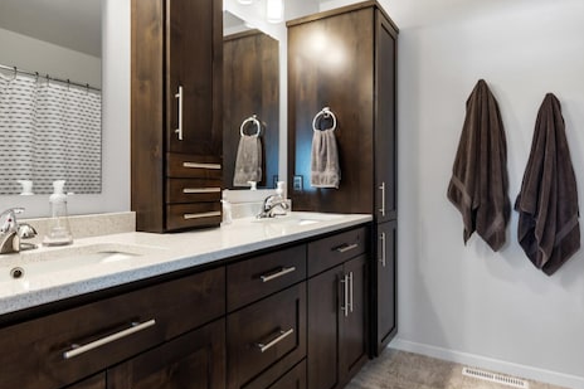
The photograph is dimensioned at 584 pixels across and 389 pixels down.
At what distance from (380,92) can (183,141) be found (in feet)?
4.27

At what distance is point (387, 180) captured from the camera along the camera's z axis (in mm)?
2399

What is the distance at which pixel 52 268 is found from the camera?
1.11 metres

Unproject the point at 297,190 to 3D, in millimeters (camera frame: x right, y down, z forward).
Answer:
(39, -27, 2476)

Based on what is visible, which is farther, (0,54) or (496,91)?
(496,91)

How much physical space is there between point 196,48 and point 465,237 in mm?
1860

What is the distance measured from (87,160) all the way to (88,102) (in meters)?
0.22

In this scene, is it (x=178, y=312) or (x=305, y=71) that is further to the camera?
(x=305, y=71)

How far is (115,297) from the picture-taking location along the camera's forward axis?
0.84 m

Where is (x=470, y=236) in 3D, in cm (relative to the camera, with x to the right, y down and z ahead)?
(110, 25, 229)

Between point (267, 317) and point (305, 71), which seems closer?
point (267, 317)

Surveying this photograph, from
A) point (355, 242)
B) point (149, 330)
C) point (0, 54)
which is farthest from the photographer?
point (355, 242)

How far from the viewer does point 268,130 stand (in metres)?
2.33

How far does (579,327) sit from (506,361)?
452 millimetres

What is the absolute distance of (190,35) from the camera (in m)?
1.51

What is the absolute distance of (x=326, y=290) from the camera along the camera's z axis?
5.63 feet

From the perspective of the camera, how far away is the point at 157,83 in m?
1.44

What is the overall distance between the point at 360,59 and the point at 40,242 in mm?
1841

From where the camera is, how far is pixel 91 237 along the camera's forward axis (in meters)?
1.35

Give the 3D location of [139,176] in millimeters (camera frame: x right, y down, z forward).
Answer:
(-608, -72, 1509)

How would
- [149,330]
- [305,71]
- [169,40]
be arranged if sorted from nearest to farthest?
1. [149,330]
2. [169,40]
3. [305,71]

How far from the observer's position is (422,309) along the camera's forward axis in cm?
254

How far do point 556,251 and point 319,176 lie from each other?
55.3 inches
